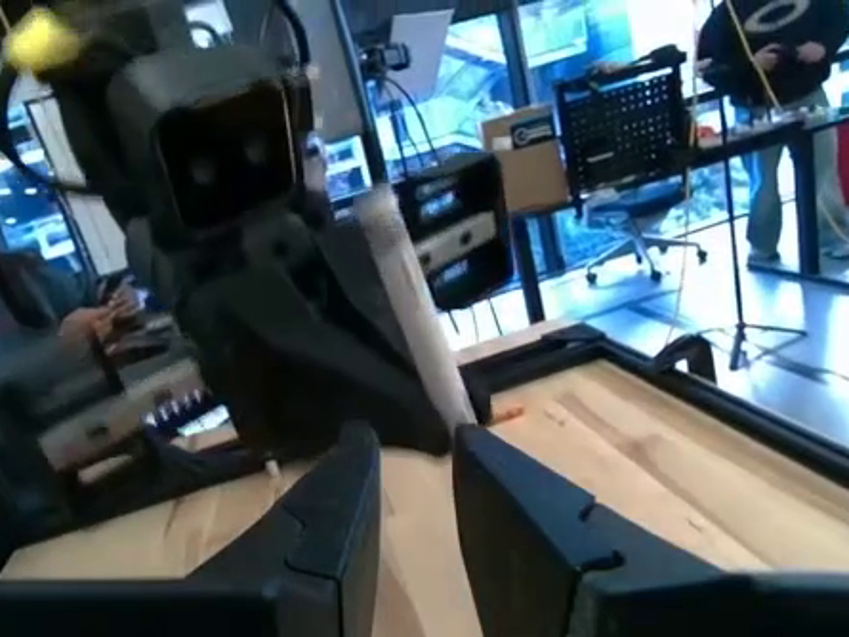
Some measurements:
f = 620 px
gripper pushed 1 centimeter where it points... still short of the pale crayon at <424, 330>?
Yes
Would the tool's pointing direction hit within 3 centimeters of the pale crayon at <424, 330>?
Yes
